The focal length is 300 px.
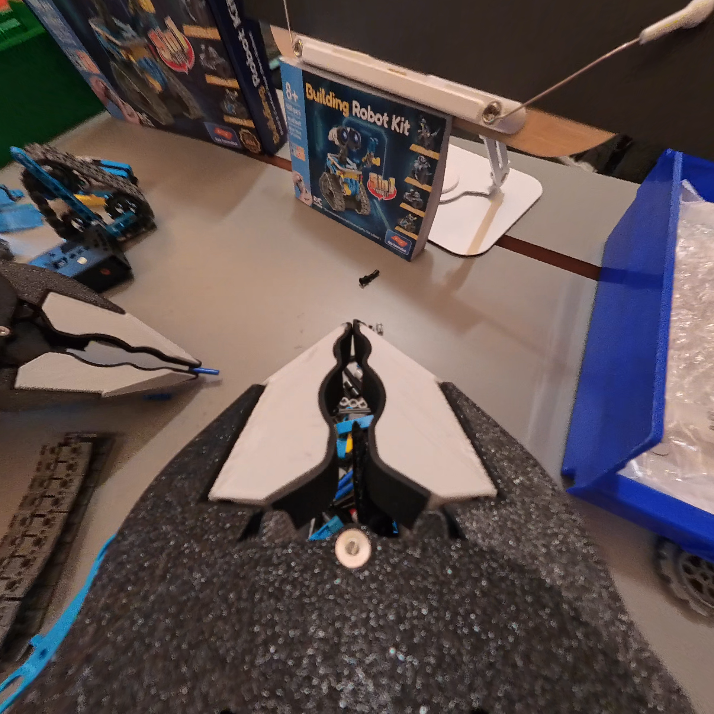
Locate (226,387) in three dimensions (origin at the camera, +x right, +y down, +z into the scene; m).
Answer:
(-0.115, 0.027, 0.263)

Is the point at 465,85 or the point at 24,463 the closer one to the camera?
the point at 465,85

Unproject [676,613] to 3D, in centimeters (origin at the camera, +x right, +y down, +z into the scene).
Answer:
(18.9, 15.1, 17.7)

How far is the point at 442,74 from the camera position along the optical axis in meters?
0.212

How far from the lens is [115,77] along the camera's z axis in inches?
16.62

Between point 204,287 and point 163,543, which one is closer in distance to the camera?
point 163,543

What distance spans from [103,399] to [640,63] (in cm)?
43.1

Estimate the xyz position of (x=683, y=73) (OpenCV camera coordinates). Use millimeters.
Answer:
(163, -141, 149)

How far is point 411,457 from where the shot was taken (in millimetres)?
72

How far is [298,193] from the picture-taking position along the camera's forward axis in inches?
14.61

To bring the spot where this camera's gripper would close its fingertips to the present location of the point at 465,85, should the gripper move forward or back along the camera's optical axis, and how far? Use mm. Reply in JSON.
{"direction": "forward", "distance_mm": 54}

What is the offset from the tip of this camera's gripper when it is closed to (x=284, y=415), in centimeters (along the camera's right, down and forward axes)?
(-2.0, 3.1, -6.8)

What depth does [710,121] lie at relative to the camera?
15.1 centimetres

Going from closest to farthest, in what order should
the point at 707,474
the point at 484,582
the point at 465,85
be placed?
the point at 484,582 → the point at 707,474 → the point at 465,85

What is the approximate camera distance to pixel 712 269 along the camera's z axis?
0.191 metres

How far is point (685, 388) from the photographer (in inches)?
7.06

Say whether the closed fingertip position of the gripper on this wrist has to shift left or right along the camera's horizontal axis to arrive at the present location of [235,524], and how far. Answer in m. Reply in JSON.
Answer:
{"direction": "left", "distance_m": 0.023}

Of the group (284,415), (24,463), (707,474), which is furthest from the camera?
(24,463)

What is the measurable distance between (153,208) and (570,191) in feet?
1.709

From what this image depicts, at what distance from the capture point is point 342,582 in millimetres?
48

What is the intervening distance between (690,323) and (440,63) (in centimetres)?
23.8

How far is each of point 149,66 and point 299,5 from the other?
258 millimetres

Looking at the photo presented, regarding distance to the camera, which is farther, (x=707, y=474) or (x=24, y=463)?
(x=24, y=463)

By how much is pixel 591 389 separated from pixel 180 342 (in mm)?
348

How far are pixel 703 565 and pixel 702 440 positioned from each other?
0.240ft

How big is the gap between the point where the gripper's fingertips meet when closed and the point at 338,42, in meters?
0.265

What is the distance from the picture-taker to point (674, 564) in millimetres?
180
